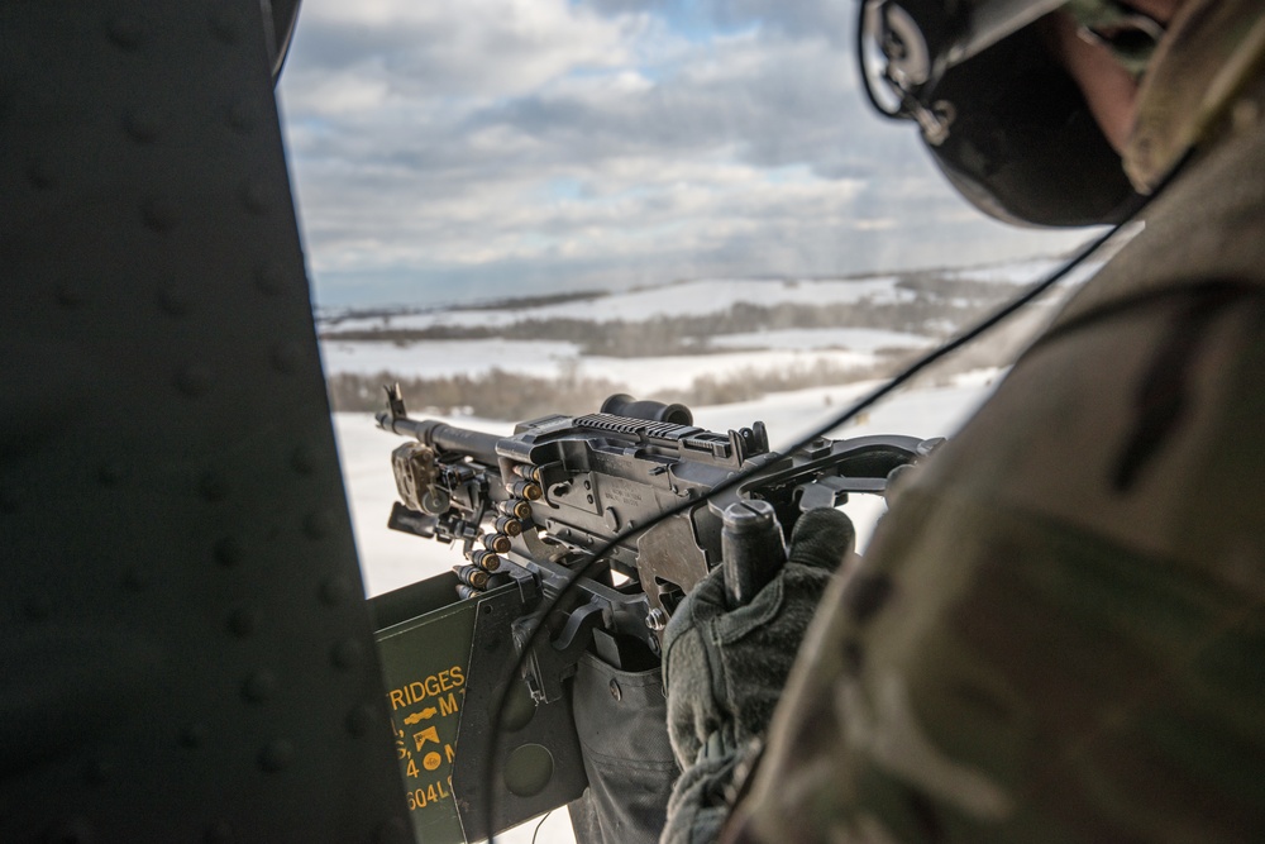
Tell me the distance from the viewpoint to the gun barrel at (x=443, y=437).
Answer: 43.5 inches
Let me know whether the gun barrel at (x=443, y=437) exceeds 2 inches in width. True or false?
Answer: False
